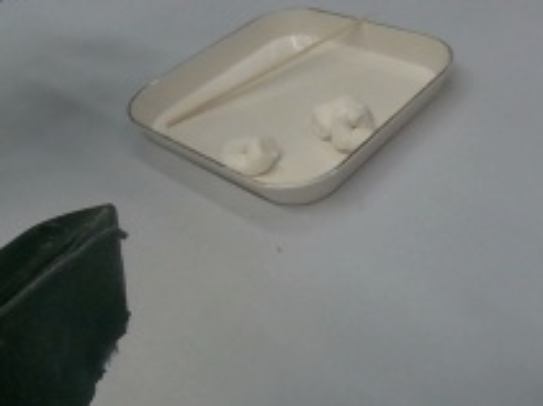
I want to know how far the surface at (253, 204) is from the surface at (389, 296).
3.5 in
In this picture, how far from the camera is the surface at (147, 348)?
9.0 in
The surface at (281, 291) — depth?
9.2 in
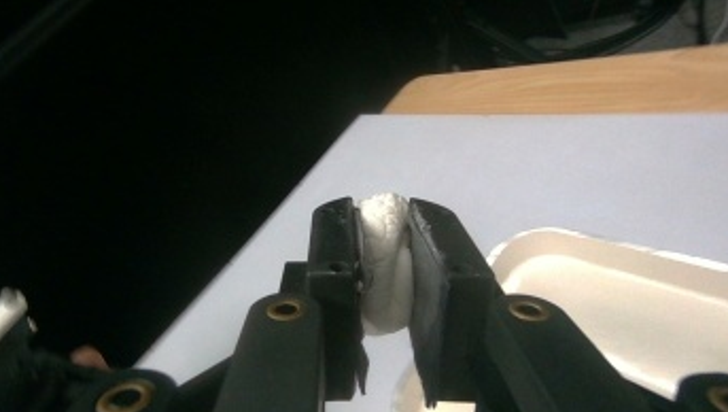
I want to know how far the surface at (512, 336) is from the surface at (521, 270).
9.5 in
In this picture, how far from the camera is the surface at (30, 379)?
8.7 in
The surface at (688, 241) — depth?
10.0 in
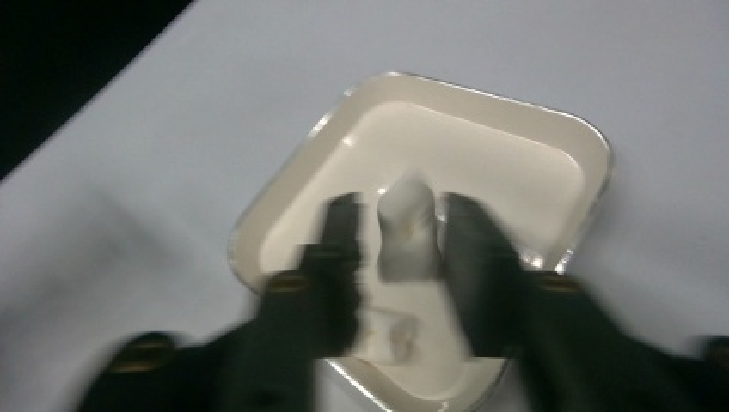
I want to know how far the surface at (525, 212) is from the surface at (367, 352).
3.8 in
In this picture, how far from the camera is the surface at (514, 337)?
2.8 in
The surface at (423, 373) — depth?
6.0 in
